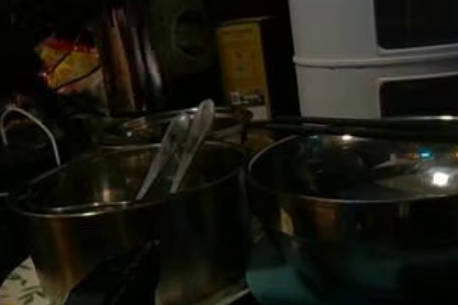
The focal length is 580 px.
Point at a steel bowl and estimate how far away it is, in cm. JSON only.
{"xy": [80, 191], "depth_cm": 41.9}
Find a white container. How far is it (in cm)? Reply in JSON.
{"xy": [341, 90], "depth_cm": 49.6}
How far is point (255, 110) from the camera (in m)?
0.824
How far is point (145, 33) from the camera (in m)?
0.748
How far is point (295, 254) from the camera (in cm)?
30.4
